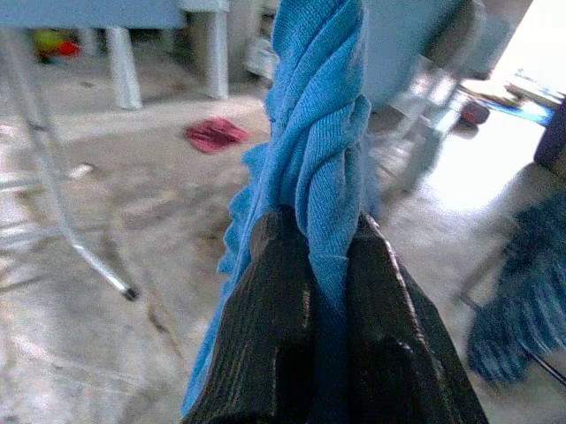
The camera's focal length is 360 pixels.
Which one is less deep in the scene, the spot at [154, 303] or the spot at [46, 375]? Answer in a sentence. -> Pretty sure it's the spot at [46, 375].
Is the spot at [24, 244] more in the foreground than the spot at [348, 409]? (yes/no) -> No.
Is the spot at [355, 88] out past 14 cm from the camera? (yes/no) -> No.
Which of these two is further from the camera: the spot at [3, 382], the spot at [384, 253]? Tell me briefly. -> The spot at [3, 382].
